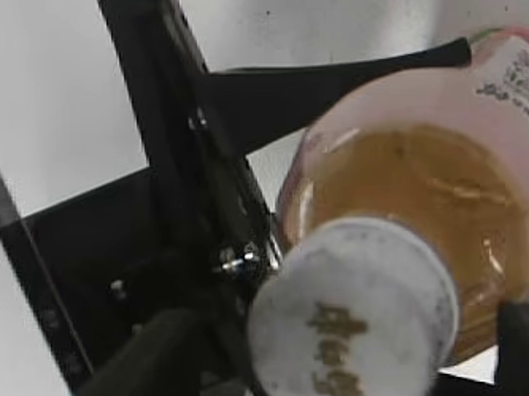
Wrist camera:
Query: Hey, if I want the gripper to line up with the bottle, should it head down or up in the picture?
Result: Up.
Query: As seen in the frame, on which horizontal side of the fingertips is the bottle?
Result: Right.
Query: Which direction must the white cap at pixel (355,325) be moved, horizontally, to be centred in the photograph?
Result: Left.
